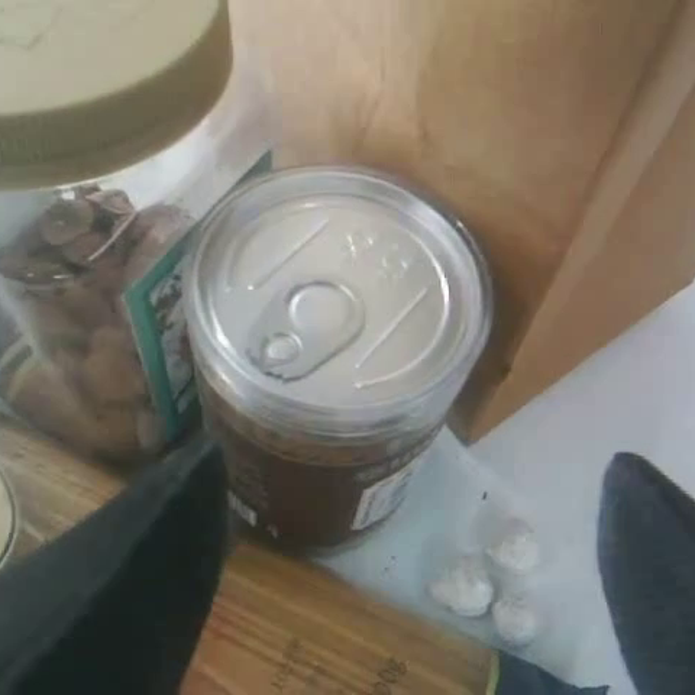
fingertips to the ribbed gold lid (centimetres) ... left by 5.9, then up by 6.5, then forward by 3.0
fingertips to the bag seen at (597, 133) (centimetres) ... right by 4.1, then up by 5.4, then forward by 6.3
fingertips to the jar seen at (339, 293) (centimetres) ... left by 1.7, then up by 2.0, then forward by 5.2
